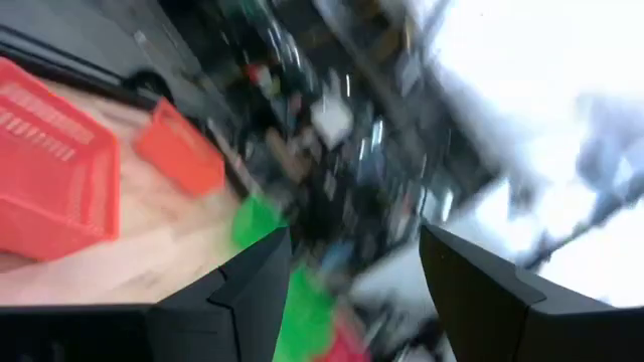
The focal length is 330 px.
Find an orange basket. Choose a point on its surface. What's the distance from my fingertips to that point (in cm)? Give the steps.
Where the fingertips would meet: pixel (355, 241), depth ≈ 11.0 cm
Orange basket: pixel (171, 145), depth ≈ 49.9 cm
Forward = object depth - fingertip depth = 49.9 - 11.0 = 38.9 cm
Right of the fingertips ≈ -24.6 cm
Down from the fingertips ≈ -7.9 cm
Total distance = √(forward² + right² + down²) = √(38.9² + (-24.6)² + (-7.9)²) = 46.7 cm
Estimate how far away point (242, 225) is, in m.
0.59
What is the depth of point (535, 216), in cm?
234.7
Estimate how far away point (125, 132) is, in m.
0.49
